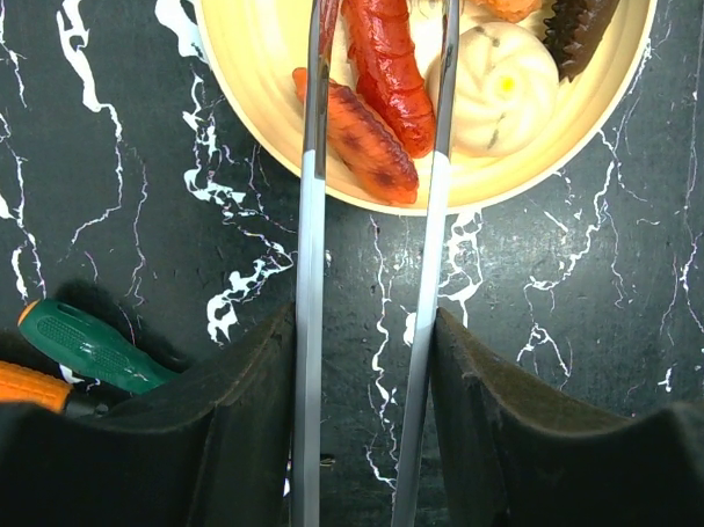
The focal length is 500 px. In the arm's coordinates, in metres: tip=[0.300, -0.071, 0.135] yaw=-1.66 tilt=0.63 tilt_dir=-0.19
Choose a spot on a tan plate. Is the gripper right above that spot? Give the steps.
Tan plate: at (252, 2)
Spot straight below the gripper: (349, 231)
Error right in the image ≈ -0.044 m
Error up in the image ≈ 0.109 m
Image right, in the arm's axes = (cos(yaw), sin(yaw)) = (cos(-1.66), sin(-1.66)) = (-0.089, -0.996)
Image up, in the arm's axes = (-sin(yaw), cos(yaw)) = (0.996, -0.089)
Move = error right × image right + error up × image up = -0.044 × (-0.089, -0.996) + 0.109 × (0.996, -0.089) = (0.112, 0.034) m
Goal = tip + move = (0.300, -0.071) + (0.112, 0.034) = (0.412, -0.037) m
Distance to move = √(0.112² + 0.034²) = 0.117 m
Lined up (within 0.02 m)? 0.117 ≥ 0.02, so no
